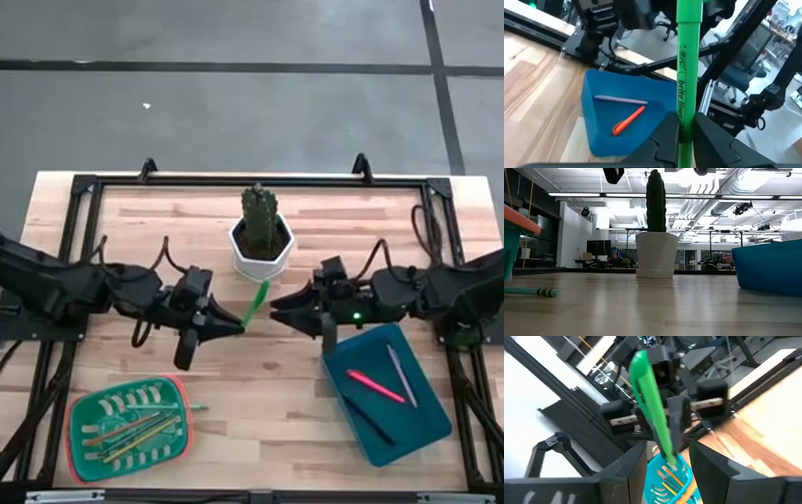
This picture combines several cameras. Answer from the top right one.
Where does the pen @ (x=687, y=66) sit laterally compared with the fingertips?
left: 2 millimetres
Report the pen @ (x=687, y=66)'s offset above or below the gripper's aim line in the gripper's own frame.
up: 32 millimetres
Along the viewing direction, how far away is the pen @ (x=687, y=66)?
94 millimetres
